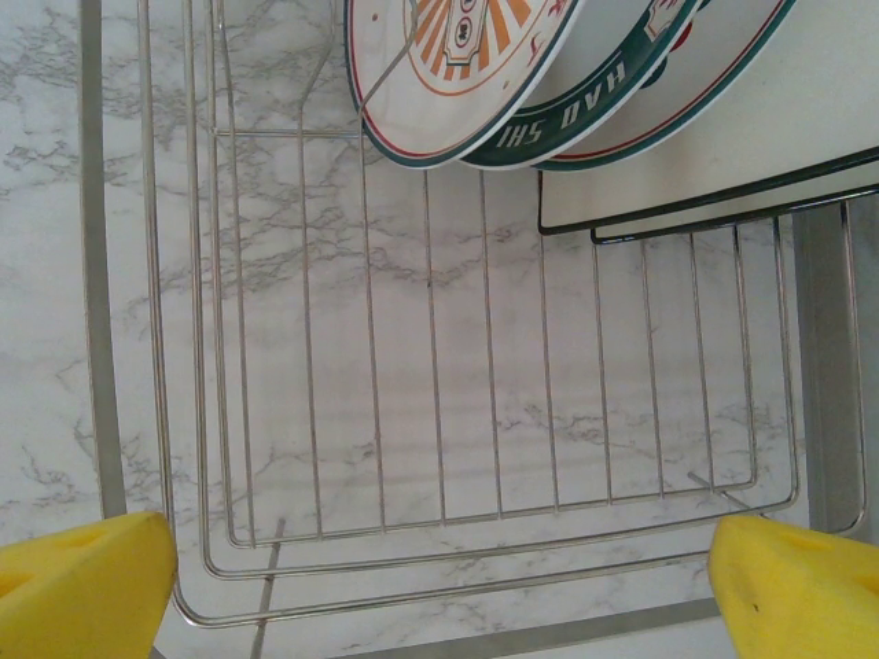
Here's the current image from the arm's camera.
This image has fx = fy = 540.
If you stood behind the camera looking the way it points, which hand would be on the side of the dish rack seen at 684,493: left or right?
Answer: Right
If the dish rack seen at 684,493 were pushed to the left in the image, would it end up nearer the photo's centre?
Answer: Yes
